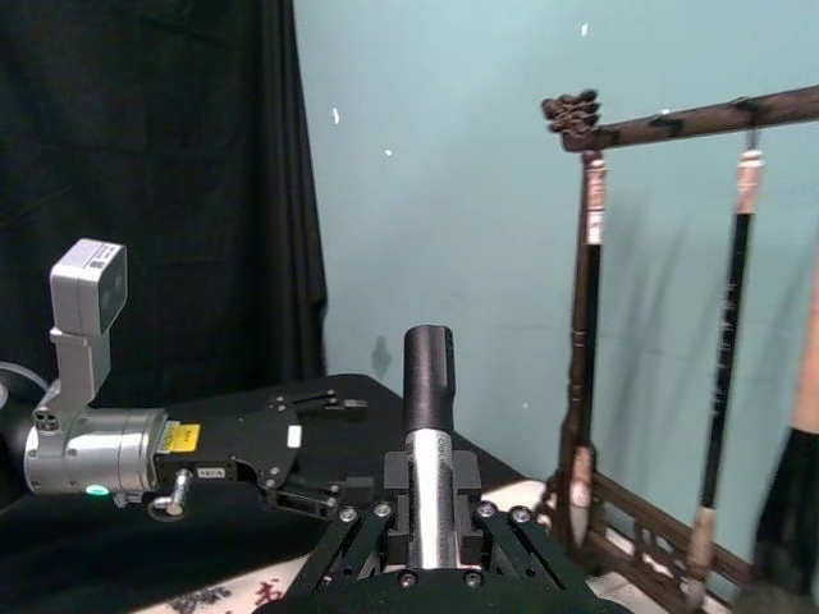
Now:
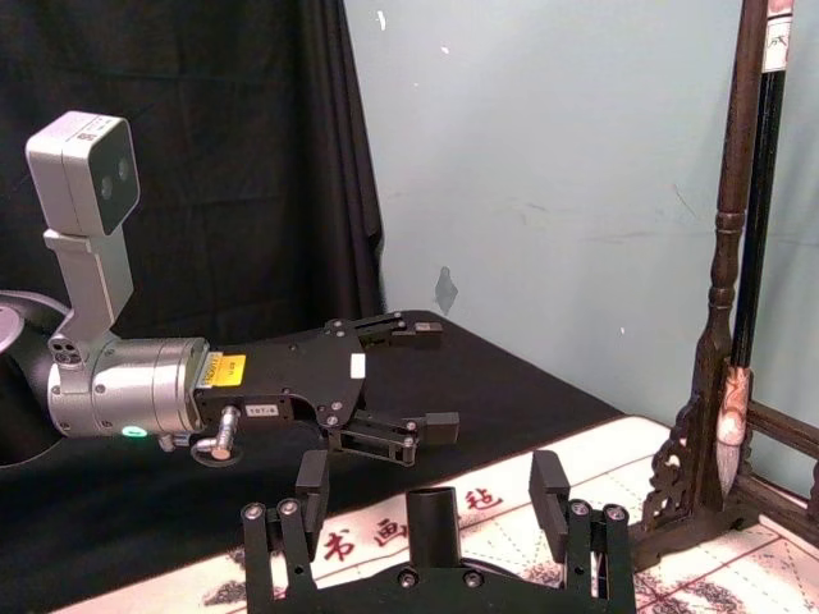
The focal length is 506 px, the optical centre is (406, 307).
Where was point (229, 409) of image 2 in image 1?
[183, 472]
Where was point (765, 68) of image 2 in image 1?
[589, 241]
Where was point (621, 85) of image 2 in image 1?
[523, 207]
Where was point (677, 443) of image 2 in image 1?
[545, 504]
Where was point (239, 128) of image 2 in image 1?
[199, 198]
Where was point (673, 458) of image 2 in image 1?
[543, 517]
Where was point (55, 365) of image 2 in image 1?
[35, 431]
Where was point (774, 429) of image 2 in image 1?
[609, 494]
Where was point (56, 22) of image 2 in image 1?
[34, 97]
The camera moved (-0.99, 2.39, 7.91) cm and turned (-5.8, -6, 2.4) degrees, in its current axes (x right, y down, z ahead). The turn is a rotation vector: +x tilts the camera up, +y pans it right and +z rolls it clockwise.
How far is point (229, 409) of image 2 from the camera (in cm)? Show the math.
Same point in image 1: (183, 472)
Lens distortion: small
With the camera's turn undone = (183, 472) rotated by (5.8, 6, -2.4) degrees = (254, 419)
Shift in x = 254 - 229 = 25 px
Pixels from centre = 254 - 406 = -152 px
Depth = (focal length * move right - pixels from centre * move ahead) / shift = (506 * (-0.99) - (-152) * 7.91) / 25 = (-500.94 - (-1202.32)) / 25 = 701.38 / 25 = 28.1 cm
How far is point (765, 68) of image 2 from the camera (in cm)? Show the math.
Same point in image 1: (589, 241)
Lens distortion: small
With the camera's turn undone = (589, 241) rotated by (5.8, 6, -2.4) degrees = (652, 174)
Shift in x = 652 - 765 = -113 px
Pixels from centre = 652 - 406 = 246 px
Depth = (focal length * move right - pixels from centre * move ahead) / shift = (506 * (-0.99) - 246 * 7.91) / (-113) = (-500.94 - 1945.86) / (-113) = -2446.8 / (-113) = 21.7 cm
